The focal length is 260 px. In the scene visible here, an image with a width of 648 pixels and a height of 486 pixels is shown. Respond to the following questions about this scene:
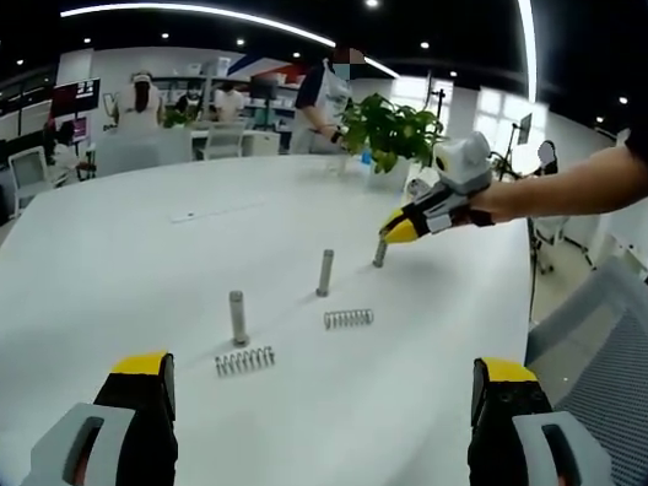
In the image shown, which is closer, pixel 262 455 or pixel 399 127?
pixel 262 455

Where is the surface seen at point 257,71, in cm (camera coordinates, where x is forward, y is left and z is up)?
(456.0, 145.4, 364.9)

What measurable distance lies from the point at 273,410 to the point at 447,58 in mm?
5428

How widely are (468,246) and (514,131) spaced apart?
3.366 m

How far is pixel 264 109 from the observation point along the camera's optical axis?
12.262 feet

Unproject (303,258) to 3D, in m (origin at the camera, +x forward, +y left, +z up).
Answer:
(0.381, 0.030, -0.023)

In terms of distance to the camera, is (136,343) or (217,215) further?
(217,215)

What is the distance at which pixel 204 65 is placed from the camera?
3.893m

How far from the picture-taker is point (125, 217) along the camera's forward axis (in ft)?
1.392

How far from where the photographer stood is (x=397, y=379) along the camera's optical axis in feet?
0.665

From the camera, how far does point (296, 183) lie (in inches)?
30.97

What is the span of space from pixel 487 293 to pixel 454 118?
535.4 cm

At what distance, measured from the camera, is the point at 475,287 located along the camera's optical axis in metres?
0.357

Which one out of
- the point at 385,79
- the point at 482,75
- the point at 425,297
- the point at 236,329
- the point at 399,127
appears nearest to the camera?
the point at 236,329

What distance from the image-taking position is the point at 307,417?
0.536 feet

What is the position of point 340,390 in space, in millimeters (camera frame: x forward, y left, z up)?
(190, -13, -122)

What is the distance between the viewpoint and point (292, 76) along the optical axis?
490.8cm

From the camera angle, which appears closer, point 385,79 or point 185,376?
point 185,376

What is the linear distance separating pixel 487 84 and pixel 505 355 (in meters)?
5.596

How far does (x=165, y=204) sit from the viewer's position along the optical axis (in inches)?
20.22

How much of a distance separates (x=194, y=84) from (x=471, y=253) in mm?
5507

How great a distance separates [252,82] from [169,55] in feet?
7.141

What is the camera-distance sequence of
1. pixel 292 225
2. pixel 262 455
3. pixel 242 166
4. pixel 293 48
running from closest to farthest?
pixel 262 455
pixel 292 225
pixel 242 166
pixel 293 48
